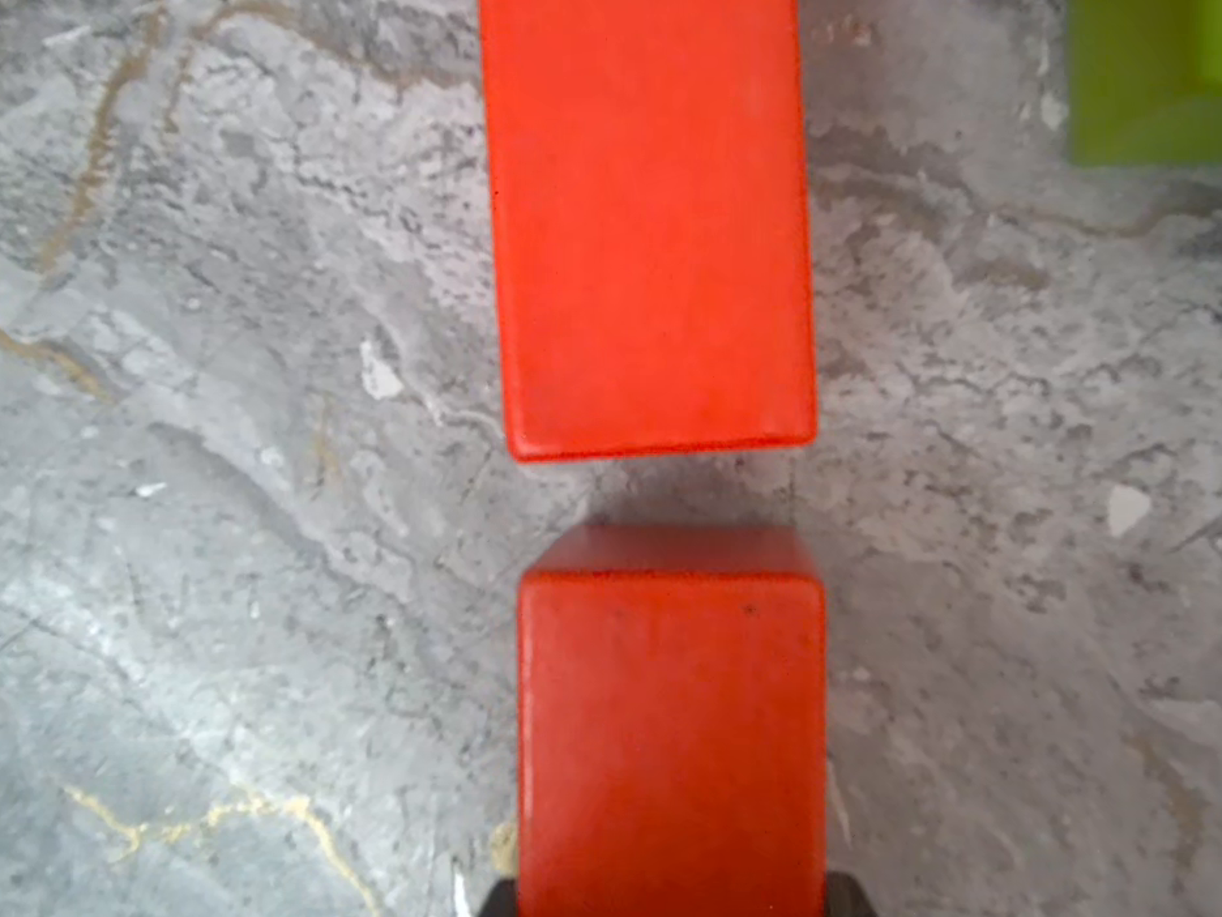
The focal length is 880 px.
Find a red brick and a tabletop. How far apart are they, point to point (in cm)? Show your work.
Red brick: pixel (669, 716), depth ≈ 7.9 cm
Tabletop: pixel (20, 609), depth ≈ 11.5 cm
Difference across the image ≈ 8.6 cm
Depth difference = 11.5 - 7.9 = 3.6 cm
Total distance = √(difference across the image² + depth difference²) = √(8.6² + 3.6²) = 9.3 cm
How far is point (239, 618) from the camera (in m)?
0.114
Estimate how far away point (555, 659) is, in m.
0.079
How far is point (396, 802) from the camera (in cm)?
11.4
